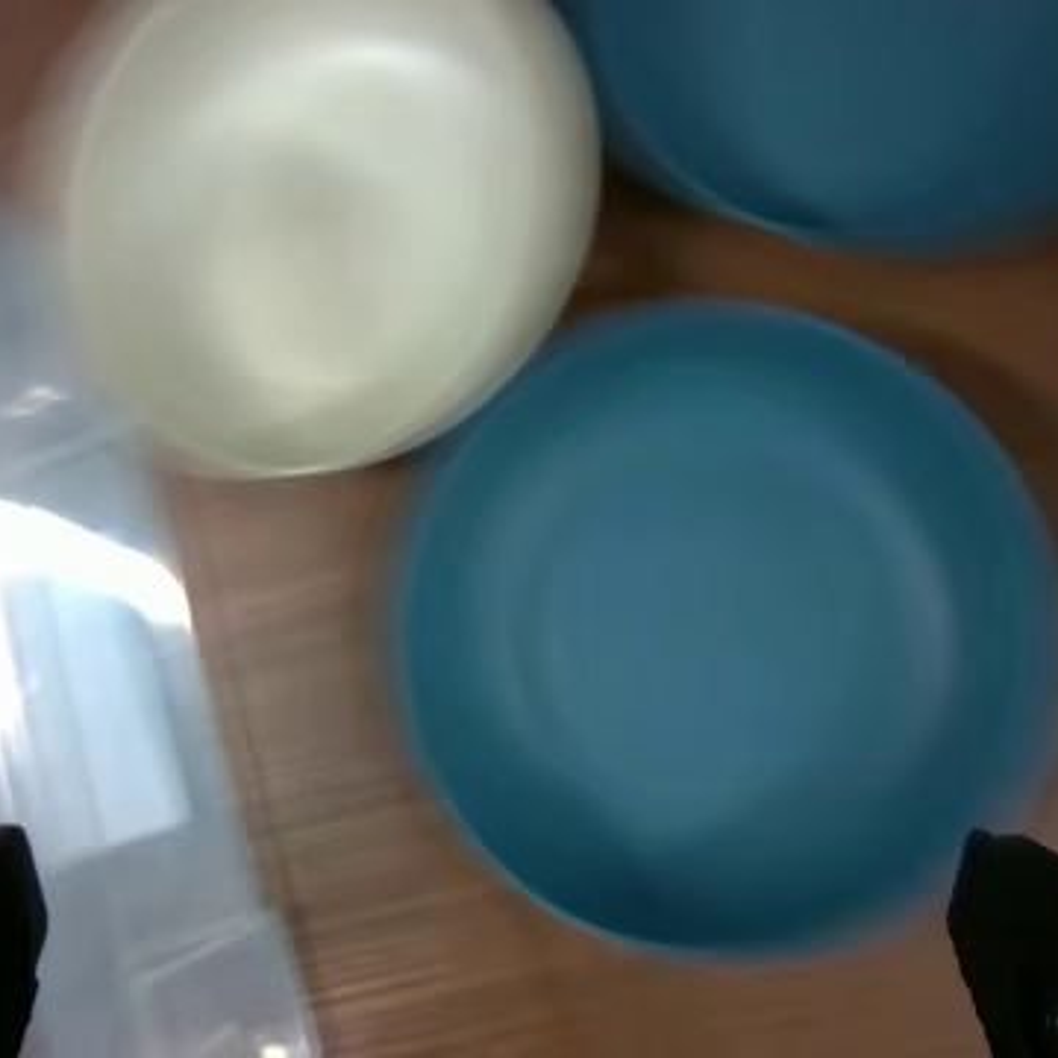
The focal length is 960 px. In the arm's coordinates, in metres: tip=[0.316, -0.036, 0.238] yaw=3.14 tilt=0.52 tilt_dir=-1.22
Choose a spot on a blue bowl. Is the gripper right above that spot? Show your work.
Blue bowl: pixel (736, 656)
Going straight down, the gripper lands at: (661, 665)
Gap right in the image ≈ 0.025 m
Gap up in the image ≈ 0.004 m
Image right, in the arm's axes = (cos(yaw), sin(yaw)) = (cos(3.14), sin(3.14)) = (-1.000, 0.002)
Image up, in the arm's axes = (-sin(yaw), cos(yaw)) = (-0.002, -1.000)
Move = gap right · image right + gap up · image up = 0.025 · (-1.000, 0.002) + 0.004 · (-0.002, -1.000) = (-0.025, -0.004) m
Goal = tip + move = (0.316, -0.036) + (-0.025, -0.004) = (0.291, -0.040) m
Length of the move = √((-0.025)² + (-0.004)²) = 0.025 m
Lined up (within 0.02 m)? 0.025 ≥ 0.02, so no
